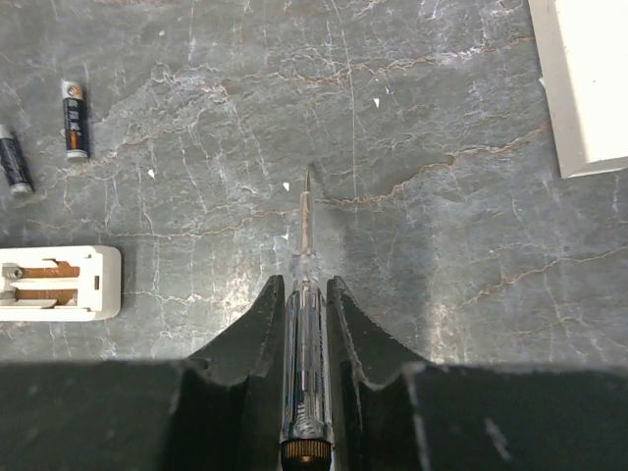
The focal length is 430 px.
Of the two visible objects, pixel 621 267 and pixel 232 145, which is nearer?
pixel 621 267

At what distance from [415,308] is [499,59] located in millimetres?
118

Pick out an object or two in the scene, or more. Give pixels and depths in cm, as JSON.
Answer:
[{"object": "white block", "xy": [595, 83], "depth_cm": 15.4}, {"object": "remote", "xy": [8, 285], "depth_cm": 20.9}]

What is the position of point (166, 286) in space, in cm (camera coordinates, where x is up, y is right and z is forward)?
(-2.5, -7.3, 21.0)

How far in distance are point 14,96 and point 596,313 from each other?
0.313 metres

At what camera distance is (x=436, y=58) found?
0.638 ft

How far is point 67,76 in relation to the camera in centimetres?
23.3

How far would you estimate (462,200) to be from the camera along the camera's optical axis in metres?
0.187

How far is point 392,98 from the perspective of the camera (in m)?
0.197

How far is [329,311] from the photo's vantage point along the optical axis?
0.110 metres

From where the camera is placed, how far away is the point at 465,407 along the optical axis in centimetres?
3.2

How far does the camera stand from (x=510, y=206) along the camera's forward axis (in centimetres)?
18.3

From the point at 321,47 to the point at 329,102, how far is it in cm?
2.8

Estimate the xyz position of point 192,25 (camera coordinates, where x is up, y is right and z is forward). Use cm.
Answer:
(11.0, -6.3, 22.0)

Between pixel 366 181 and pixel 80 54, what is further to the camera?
pixel 80 54

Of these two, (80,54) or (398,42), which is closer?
(398,42)

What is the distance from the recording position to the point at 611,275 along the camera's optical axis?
0.568ft

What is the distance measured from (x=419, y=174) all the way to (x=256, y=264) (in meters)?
0.086
